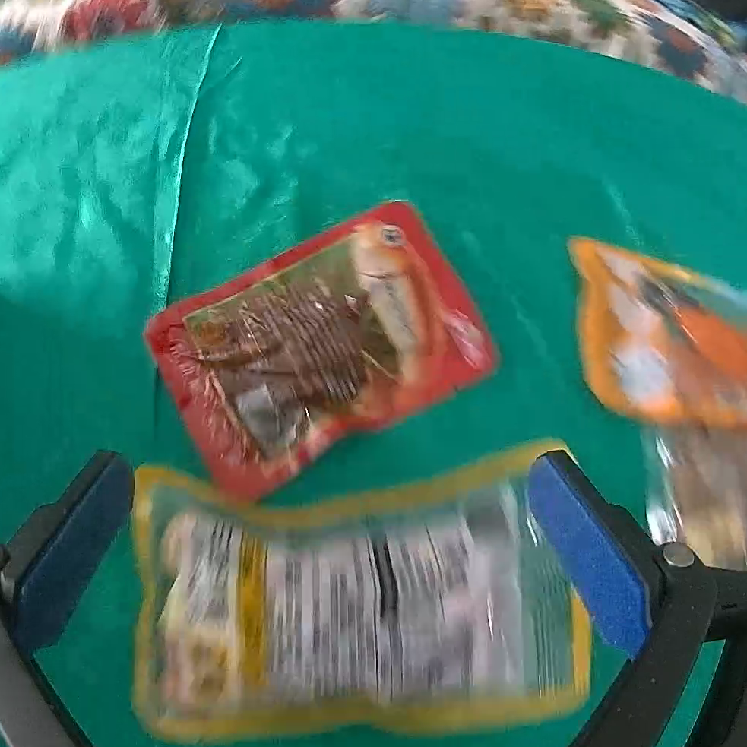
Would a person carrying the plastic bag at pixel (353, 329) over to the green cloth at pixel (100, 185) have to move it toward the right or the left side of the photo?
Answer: left
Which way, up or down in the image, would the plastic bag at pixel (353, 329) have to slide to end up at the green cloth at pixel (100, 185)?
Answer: up
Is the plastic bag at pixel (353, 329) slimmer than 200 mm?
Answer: yes
